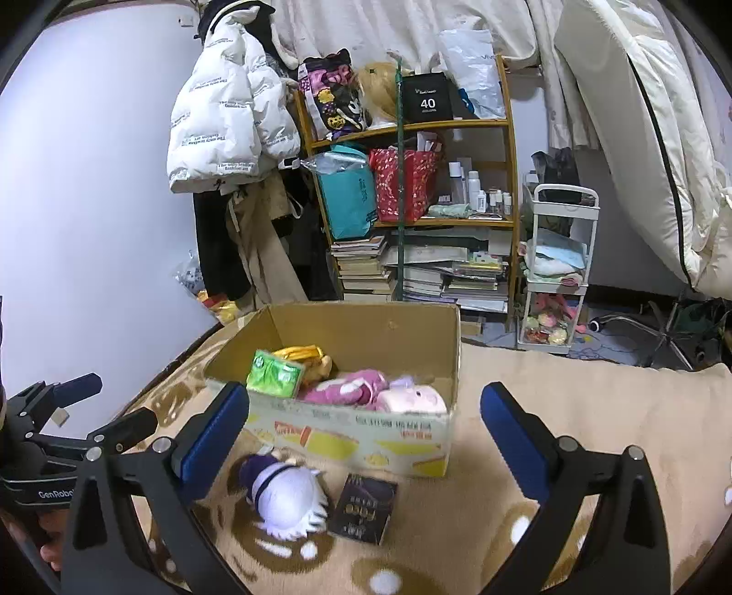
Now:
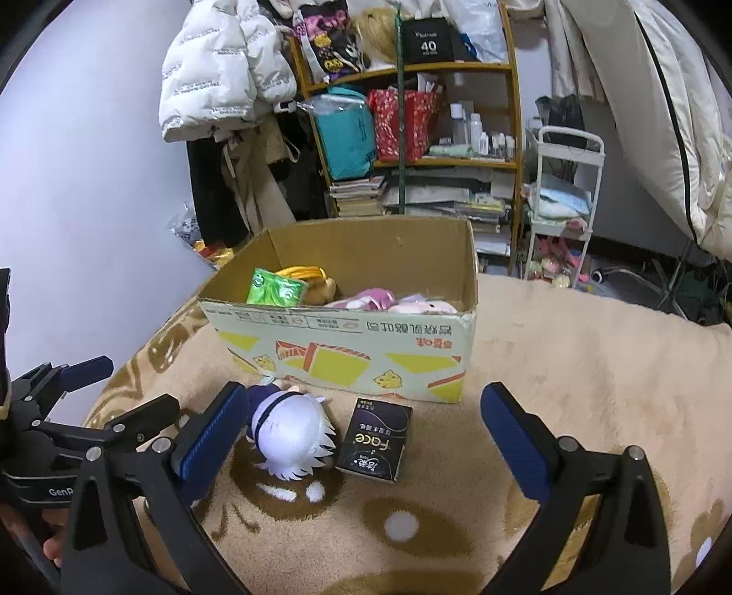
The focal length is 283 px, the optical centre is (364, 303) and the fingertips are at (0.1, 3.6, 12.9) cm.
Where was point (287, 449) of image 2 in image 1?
[284, 515]
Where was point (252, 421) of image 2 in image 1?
[252, 488]
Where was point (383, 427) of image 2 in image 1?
[371, 500]
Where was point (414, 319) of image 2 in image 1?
[398, 418]
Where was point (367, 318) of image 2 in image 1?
[356, 414]
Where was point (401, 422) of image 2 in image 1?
[387, 497]
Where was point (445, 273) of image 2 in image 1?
[435, 353]
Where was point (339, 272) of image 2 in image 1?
[336, 350]
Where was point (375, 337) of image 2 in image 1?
[364, 428]
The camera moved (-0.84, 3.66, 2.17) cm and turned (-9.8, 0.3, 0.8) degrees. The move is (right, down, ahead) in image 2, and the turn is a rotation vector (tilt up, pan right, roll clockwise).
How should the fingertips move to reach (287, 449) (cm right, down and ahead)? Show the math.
Same point in image 1: (284, 515)
Lens distortion: too large to triangulate
Depth by eye ≈ 19.5 cm
Right of the camera ≈ -6.0 cm
Down from the camera ≈ 11.5 cm
From the fingertips = (right, down, depth) − fingertips = (-6.0, 11.5, 19.5) − (0.1, 3.6, 12.9) = (-6.1, 7.9, 6.6) cm
If I closed now, would that point be between the fingertips? no
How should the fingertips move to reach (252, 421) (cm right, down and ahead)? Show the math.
Same point in image 1: (252, 488)
Lens distortion: too large to triangulate
Depth by eye ≈ 21.7 cm
Right of the camera ≈ -9.7 cm
Down from the camera ≈ 10.3 cm
From the fingertips = (right, down, depth) − fingertips = (-9.7, 10.3, 21.7) − (0.1, 3.6, 12.9) = (-9.8, 6.7, 8.8) cm
If I closed now, would that point be between the fingertips? no
